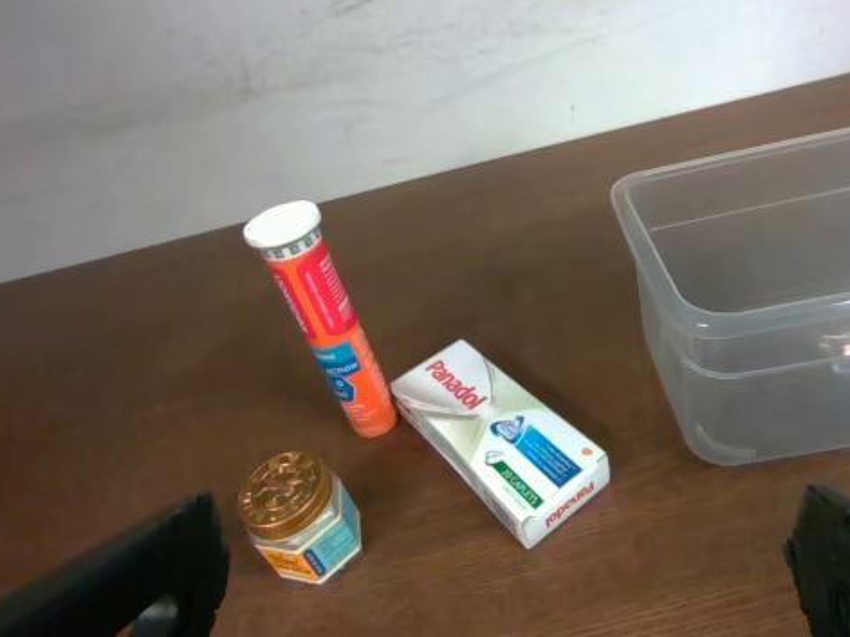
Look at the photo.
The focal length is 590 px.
Does the small white box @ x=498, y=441 lie closer than 30 cm to the tips of the claw? Yes or no?

Yes

What's the remaining forward stroke to the little gold-lidded jar (centimeters)? Round it. Reply in plain English.

11 cm ahead.

Must the end effector translate rightward to align with the little gold-lidded jar? Yes or no?

No

Along the approach direction, how far is the slim orange tube past the fingertips (centimeters)? Round it. Reply in plain English.

Something like 18 cm.

Left or right: which way must the jaws travel to line up with the slim orange tube? Reply in plain English.

Left, that's it.

